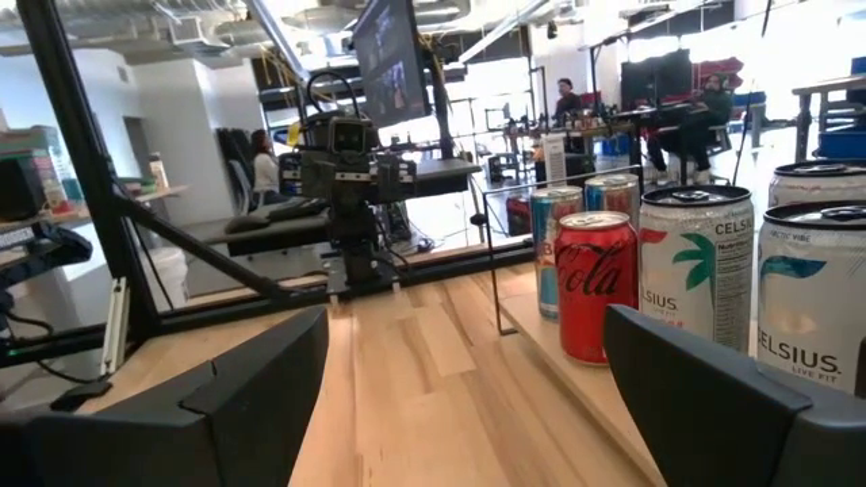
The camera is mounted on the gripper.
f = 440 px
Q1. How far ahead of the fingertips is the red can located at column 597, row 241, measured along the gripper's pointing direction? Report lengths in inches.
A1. roughly 8.7 inches

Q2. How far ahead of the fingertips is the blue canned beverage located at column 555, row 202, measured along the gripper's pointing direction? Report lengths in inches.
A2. roughly 12.7 inches

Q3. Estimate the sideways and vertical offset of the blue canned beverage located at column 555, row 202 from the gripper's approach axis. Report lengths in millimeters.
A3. right: 113 millimeters; down: 55 millimeters

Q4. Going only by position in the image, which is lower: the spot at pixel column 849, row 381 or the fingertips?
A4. the spot at pixel column 849, row 381

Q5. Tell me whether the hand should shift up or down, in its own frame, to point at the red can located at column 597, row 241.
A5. down

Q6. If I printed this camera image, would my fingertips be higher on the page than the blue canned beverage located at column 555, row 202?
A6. no

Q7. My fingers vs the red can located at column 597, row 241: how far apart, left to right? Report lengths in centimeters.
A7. right: 11.9 centimeters

